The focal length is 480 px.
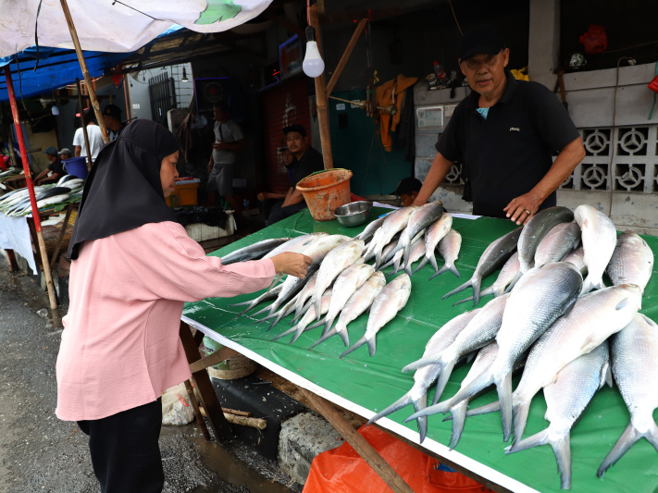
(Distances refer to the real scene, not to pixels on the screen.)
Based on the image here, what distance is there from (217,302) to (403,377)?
161cm

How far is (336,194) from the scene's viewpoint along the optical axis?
3901 mm

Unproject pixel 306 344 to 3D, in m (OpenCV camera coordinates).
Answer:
(-0.11, 0.48, 2.34)

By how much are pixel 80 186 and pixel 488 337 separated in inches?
338

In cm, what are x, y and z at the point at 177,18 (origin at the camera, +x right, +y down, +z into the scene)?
(-136, -203, 428)

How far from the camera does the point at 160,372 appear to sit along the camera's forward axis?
229 centimetres

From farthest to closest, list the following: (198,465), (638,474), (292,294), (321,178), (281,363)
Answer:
(321,178) → (198,465) → (292,294) → (281,363) → (638,474)

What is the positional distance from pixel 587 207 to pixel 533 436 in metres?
1.45

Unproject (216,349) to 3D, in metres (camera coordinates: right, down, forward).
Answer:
(-0.87, 0.79, 3.69)

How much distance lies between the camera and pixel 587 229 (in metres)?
2.27

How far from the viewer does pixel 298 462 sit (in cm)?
314

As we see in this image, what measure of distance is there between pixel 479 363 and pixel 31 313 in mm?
6823

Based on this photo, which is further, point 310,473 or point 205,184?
point 205,184

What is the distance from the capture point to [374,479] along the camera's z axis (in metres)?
2.26

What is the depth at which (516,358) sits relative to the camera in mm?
1627

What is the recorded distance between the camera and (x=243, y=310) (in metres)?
2.94

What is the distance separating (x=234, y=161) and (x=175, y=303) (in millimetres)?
7678

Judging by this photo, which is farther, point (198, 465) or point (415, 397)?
point (198, 465)

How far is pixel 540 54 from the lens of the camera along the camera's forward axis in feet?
18.4

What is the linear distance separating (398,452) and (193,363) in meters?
1.53

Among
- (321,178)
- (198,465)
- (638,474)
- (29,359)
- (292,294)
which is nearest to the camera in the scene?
(638,474)

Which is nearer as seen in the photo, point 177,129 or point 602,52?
point 602,52

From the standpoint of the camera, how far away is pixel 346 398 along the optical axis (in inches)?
72.7
